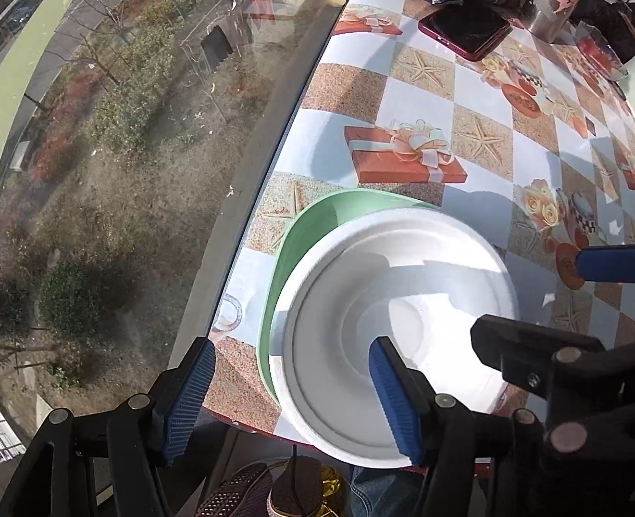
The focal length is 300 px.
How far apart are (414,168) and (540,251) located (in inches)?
5.07

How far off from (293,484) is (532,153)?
1.999 feet

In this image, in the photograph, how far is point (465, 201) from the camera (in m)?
0.204

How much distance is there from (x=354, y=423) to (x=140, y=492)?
0.131 meters

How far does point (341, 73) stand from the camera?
222mm

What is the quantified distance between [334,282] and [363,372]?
0.064m

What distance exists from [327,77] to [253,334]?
21.6cm

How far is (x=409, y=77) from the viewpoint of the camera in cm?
22.3

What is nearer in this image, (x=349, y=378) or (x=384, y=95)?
(x=349, y=378)

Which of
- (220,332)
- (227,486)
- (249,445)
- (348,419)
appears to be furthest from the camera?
(249,445)

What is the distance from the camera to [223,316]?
189mm

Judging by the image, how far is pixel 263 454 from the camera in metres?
0.614

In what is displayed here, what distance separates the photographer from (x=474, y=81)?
0.225 meters

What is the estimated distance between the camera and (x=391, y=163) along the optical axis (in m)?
0.207

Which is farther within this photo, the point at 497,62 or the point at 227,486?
the point at 227,486

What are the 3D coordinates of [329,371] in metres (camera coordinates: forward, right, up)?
(0.163, 0.008, -0.065)

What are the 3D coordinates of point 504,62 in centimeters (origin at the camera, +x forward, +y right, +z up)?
(23.2, 21.9, 22.2)

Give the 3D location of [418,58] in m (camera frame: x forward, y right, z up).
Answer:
(0.228, 0.103, 0.193)

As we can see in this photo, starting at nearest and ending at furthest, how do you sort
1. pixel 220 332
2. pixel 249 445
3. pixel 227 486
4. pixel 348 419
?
1. pixel 348 419
2. pixel 220 332
3. pixel 227 486
4. pixel 249 445

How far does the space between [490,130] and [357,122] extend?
124mm

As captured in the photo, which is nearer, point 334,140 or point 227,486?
point 334,140

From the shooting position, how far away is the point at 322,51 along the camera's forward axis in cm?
24.8

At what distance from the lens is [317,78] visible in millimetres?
223
